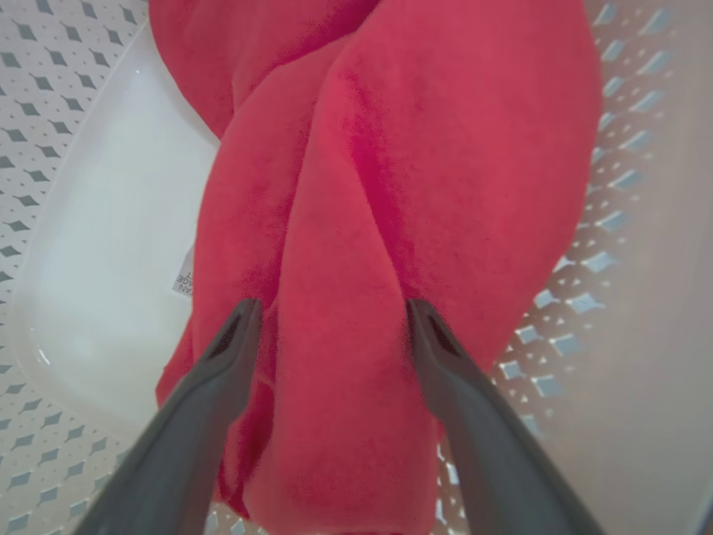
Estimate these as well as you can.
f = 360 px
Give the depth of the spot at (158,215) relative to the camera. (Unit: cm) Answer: Roughly 21.8 cm.
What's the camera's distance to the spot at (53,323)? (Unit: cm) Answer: The depth is 20.3 cm.
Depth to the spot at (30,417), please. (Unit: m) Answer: Maybe 0.169 m.
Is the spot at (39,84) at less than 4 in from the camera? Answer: Nope
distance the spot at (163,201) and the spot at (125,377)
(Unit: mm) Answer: Looks like 111 mm.
